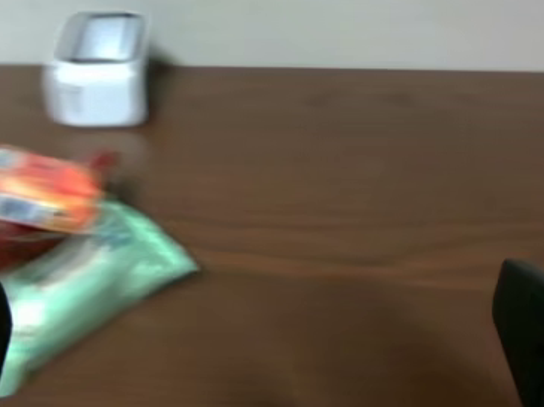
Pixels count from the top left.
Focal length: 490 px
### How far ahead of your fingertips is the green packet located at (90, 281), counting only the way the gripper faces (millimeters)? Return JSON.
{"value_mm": 141}

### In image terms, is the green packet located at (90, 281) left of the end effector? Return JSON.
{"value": true}

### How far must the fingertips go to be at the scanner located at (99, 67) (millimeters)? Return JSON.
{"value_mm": 406}

